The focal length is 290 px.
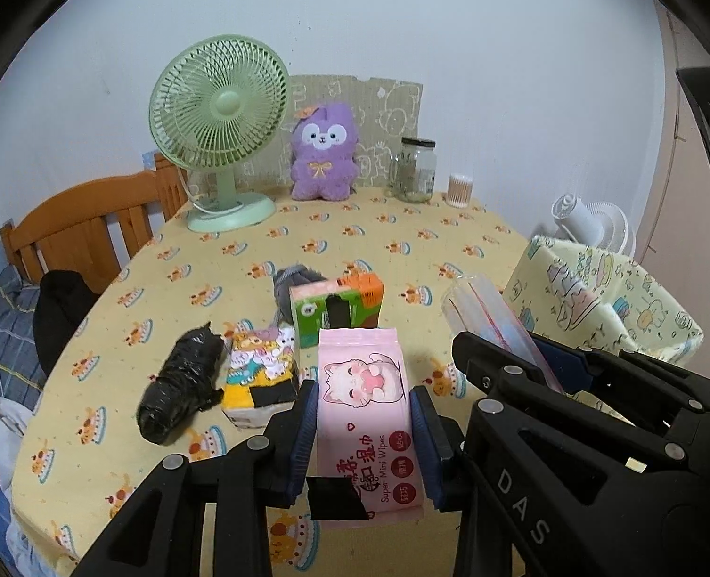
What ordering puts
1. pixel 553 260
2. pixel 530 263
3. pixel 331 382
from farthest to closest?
1. pixel 530 263
2. pixel 553 260
3. pixel 331 382

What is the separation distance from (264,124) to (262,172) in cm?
26.1

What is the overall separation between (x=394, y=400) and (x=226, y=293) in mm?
249

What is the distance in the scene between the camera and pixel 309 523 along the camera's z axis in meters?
0.121

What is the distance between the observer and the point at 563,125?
59.1 centimetres

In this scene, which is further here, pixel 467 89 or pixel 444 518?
pixel 467 89

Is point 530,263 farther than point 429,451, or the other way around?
point 530,263

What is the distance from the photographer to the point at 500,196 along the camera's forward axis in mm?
722

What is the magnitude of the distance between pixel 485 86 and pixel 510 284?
61.0 centimetres

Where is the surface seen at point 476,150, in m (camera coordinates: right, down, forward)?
(0.309, -0.365, 0.646)

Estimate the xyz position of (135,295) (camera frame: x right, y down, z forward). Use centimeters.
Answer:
(-27.8, 0.2, 29.0)

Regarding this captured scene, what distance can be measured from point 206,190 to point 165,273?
0.385 meters

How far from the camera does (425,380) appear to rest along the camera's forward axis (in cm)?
21.5

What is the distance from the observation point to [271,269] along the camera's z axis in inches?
13.59

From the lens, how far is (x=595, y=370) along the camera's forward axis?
0.085 metres

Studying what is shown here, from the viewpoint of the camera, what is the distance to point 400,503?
0.084m

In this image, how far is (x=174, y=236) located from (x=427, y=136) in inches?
23.30

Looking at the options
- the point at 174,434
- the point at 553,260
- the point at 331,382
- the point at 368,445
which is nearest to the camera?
the point at 368,445

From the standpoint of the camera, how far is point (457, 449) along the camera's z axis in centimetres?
7.0

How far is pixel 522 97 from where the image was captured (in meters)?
0.555

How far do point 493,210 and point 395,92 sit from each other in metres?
0.424

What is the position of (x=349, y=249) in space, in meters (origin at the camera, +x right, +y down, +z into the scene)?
(-0.007, -0.053, 0.394)

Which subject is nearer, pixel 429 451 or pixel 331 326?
pixel 429 451
